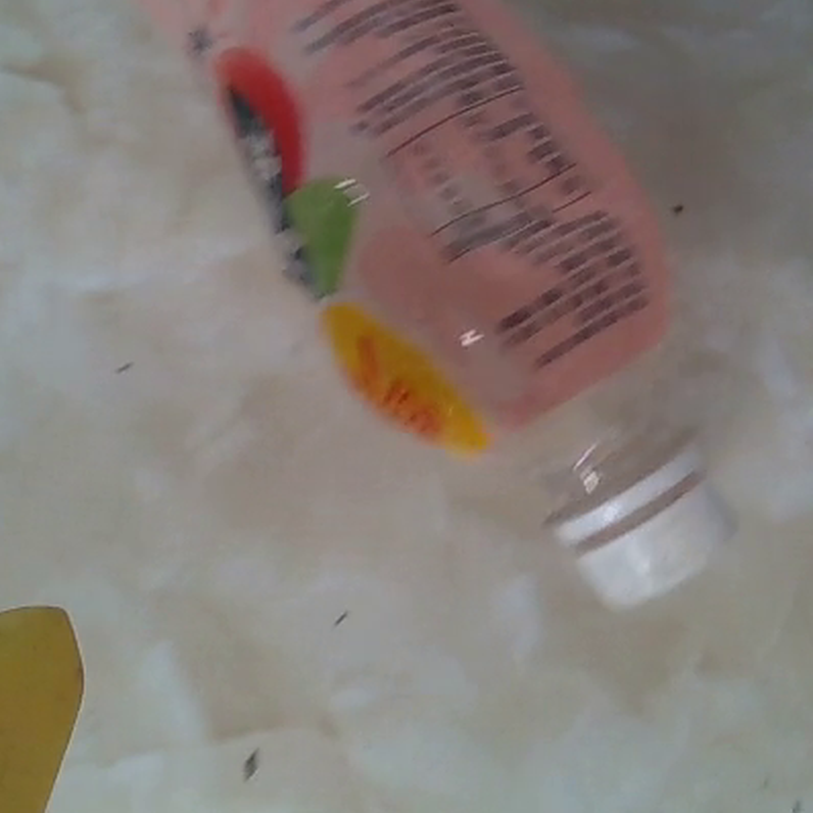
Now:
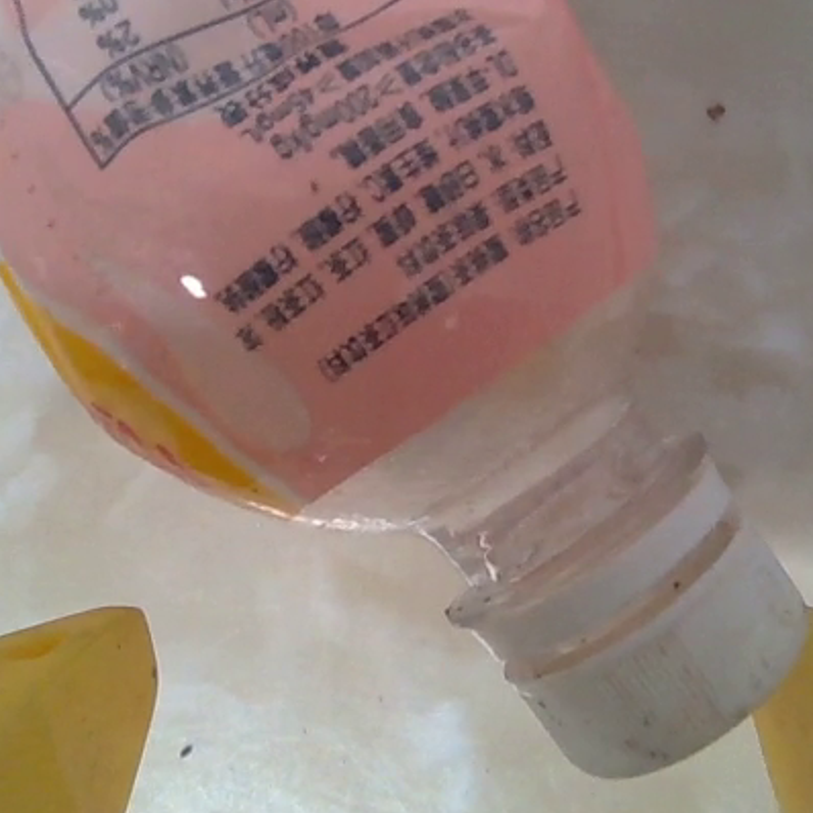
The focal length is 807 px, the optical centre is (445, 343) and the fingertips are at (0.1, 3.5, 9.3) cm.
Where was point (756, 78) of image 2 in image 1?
[701, 192]
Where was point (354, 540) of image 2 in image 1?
[478, 476]
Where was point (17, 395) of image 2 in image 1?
[227, 382]
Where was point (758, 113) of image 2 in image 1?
[702, 211]
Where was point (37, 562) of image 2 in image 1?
[236, 493]
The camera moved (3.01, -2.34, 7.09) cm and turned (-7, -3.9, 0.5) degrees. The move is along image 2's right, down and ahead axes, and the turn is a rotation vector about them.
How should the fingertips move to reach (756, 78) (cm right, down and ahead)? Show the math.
Match in image 1: (701, 192)
Lens distortion: small, but there's too little parallax to triangulate reliably
Depth by eye ≈ 11.6 cm
Right of the camera = (x - centre x) · depth / focal length = (756 - 445) · 11.6 / 807 = 4.5 cm
Down from the camera = (y - centre y) · depth / focal length = (78 - 343) · 11.6 / 807 = -3.8 cm
From the fingertips = (right, down, depth) - fingertips = (4.5, -3.8, 11.6) - (0.1, 3.5, 9.3) = (4.4, -7.3, 2.3) cm
Is that point where the fingertips would close? no
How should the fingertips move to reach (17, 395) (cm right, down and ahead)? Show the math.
Match in image 1: (227, 382)
Lens distortion: small
Without the rotation = (227, 382) rotated by (7, 3.9, -0.5) degrees = (285, 285)
Shift in x = 285 - 17 = 268 px
Pixels from centre = 285 - 445 = -160 px
Depth = (focal length · move right - pixels from centre · move ahead) / shift = (807 · 3.01 - (-160) · 7.09) / 268 = (2429.07 - (-1134.4)) / 268 = 3563.47 / 268 = 13.3 cm
Right of the camera = (x - centre x) · depth / focal length = (17 - 445) · 13.3 / 807 = -7.1 cm
Down from the camera = (y - centre y) · depth / focal length = (395 - 343) · 13.3 / 807 = 0.9 cm
From the fingertips = (right, down, depth) - fingertips = (-7.1, 0.9, 13.3) - (0.1, 3.5, 9.3) = (-7.2, -2.6, 4.0) cm
Is that point where the fingertips would close? no
